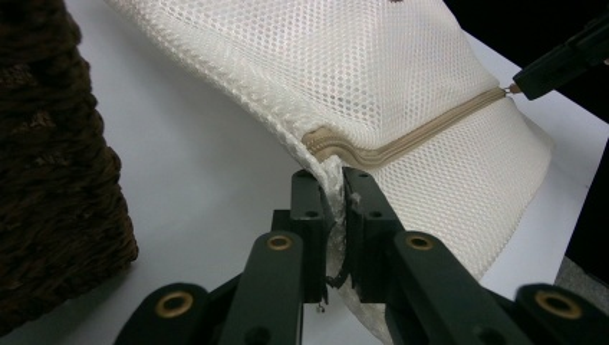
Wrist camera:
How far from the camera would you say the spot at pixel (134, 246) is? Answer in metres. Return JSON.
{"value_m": 0.107}
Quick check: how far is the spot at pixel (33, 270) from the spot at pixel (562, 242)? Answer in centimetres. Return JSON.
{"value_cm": 28.4}
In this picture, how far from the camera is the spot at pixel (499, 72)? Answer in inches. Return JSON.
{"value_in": 15.3}
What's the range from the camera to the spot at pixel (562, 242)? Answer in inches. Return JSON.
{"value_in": 8.5}
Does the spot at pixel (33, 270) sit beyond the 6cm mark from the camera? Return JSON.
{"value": true}
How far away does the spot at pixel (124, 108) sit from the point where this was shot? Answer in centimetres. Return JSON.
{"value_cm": 16.2}
